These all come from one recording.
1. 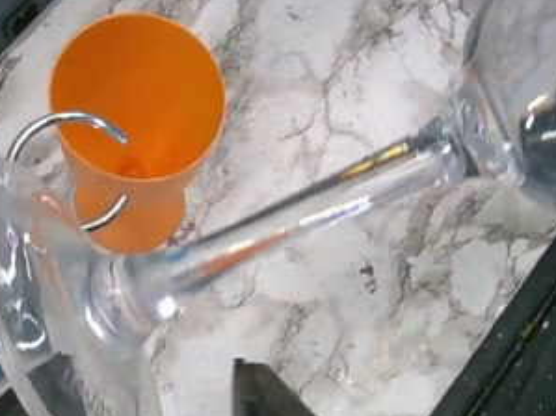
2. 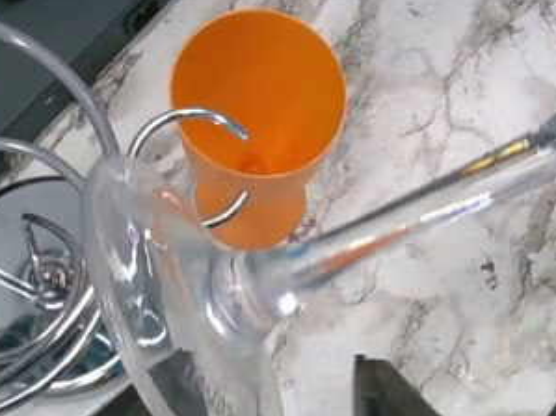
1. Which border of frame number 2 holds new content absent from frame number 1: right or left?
left
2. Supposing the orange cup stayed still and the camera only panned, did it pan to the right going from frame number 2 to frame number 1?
yes
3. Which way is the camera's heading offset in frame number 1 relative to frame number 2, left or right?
right
